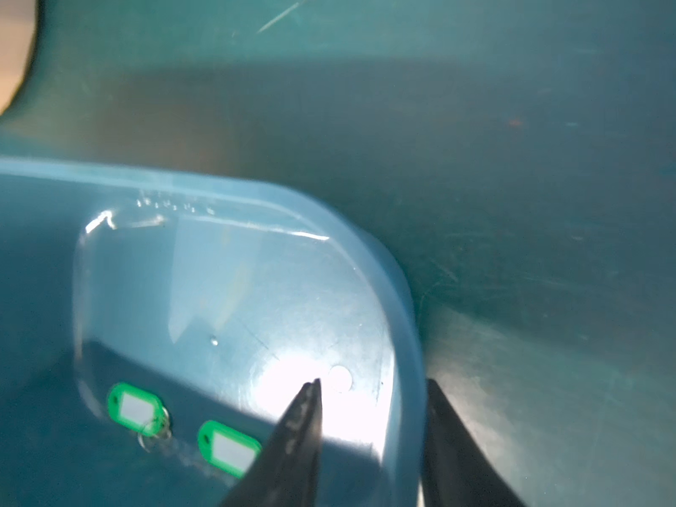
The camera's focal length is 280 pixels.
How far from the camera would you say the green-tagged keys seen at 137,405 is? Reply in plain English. The green-tagged keys seen at 137,405 lies at roughly 18.5 centimeters from the camera.
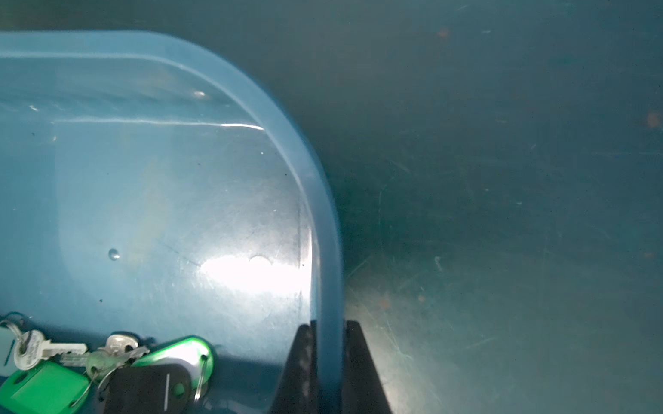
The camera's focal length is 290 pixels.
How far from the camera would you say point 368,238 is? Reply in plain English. Point 368,238 lies at roughly 14.4 centimeters from the camera.
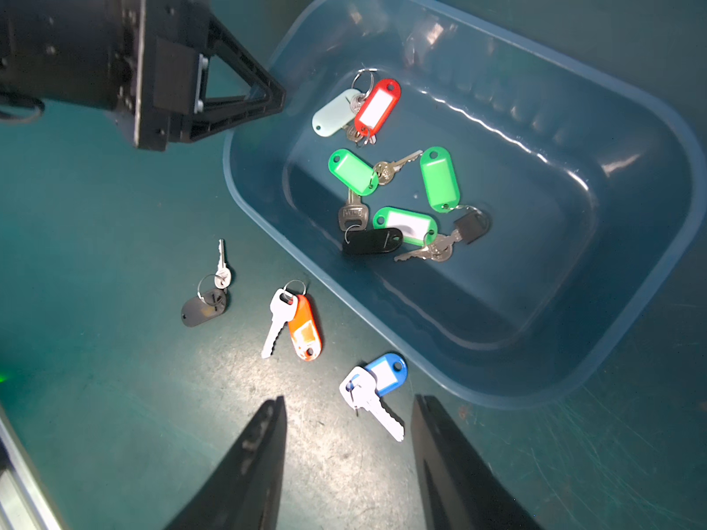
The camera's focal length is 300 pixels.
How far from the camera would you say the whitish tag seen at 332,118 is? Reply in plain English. The whitish tag seen at 332,118 lies at roughly 24.8 centimeters from the camera.
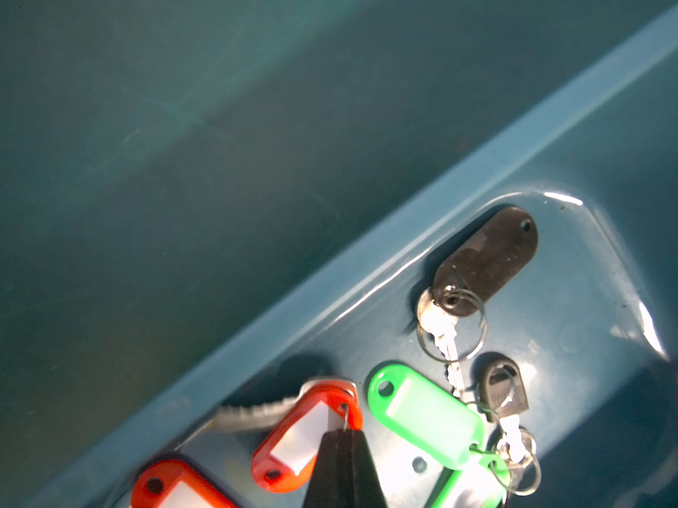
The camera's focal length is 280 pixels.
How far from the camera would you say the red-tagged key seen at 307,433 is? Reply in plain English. The red-tagged key seen at 307,433 lies at roughly 10.1 centimeters from the camera.
